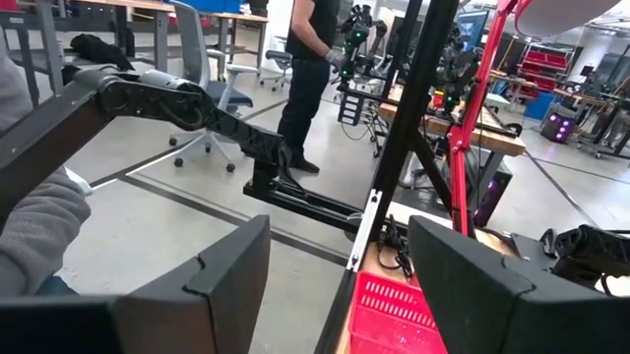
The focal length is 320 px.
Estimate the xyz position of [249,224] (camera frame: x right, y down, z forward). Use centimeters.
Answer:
(-1.9, 1.5, 9.7)

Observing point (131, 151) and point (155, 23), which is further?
point (155, 23)

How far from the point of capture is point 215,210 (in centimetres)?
201.7

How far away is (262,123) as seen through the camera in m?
3.528

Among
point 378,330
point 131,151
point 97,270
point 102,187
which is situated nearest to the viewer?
point 378,330

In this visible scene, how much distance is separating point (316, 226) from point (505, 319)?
202.7 cm

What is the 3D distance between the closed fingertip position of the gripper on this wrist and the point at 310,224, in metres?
1.990

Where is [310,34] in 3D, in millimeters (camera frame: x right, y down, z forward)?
(-16, -861, 1957)

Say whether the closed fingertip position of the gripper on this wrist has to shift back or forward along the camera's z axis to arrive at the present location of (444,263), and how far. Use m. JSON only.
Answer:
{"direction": "back", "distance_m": 0.026}

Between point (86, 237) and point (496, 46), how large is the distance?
1907mm

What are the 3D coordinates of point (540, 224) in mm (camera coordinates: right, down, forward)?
(1910, 417, 2655)

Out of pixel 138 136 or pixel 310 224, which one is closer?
pixel 310 224

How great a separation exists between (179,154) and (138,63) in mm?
2202

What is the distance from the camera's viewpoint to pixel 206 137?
2.631m

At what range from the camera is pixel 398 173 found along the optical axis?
0.567 m

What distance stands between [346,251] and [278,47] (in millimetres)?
4359

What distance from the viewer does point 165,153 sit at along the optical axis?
2540 millimetres

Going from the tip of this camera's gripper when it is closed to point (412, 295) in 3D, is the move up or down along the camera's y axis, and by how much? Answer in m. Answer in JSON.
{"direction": "down", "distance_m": 0.153}

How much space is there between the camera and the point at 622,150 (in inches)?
198.94

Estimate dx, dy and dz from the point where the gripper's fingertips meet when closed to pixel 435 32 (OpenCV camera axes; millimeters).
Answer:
(171, -229, 361)

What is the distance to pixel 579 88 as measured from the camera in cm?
502.5

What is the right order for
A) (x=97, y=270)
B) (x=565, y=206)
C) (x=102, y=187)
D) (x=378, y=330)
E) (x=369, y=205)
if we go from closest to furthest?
1. (x=378, y=330)
2. (x=369, y=205)
3. (x=97, y=270)
4. (x=102, y=187)
5. (x=565, y=206)

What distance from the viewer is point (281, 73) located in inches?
211.99

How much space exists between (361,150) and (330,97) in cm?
150.2

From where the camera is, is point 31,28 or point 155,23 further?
point 155,23

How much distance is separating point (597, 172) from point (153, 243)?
5317 millimetres

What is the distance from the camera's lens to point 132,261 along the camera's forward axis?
1544 millimetres
